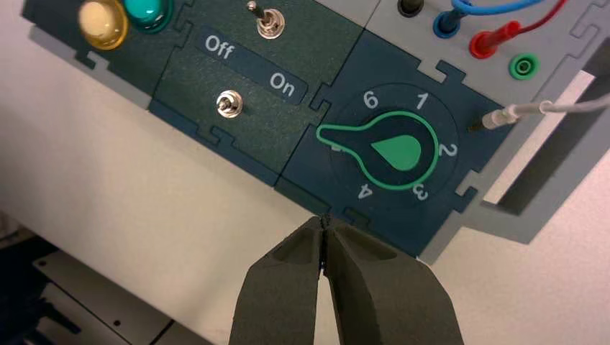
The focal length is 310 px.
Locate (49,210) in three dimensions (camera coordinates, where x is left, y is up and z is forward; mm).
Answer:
(281, -45, 336)

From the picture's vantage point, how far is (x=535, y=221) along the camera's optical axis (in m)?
0.175

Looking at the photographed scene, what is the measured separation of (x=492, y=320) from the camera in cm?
27.5

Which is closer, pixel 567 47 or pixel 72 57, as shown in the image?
pixel 567 47

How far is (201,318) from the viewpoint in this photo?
0.326 metres

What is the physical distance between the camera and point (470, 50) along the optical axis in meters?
0.165

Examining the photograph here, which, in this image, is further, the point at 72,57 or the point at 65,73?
the point at 65,73

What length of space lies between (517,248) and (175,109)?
296 mm

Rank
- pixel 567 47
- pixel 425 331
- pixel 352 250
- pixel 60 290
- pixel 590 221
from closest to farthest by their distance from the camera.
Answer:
pixel 425 331 < pixel 352 250 < pixel 567 47 < pixel 590 221 < pixel 60 290

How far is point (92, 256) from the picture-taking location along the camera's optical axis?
1.105 feet

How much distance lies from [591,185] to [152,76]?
342mm

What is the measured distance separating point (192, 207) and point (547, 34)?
0.988 feet

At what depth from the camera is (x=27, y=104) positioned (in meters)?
0.319

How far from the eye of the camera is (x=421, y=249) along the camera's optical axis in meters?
0.187

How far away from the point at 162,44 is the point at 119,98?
14.0cm

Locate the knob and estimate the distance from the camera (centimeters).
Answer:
(395, 151), 16.1 centimeters

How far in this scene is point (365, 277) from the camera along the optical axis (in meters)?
0.079

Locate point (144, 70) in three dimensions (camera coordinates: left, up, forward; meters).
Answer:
(0.104, 0.066, 0.199)
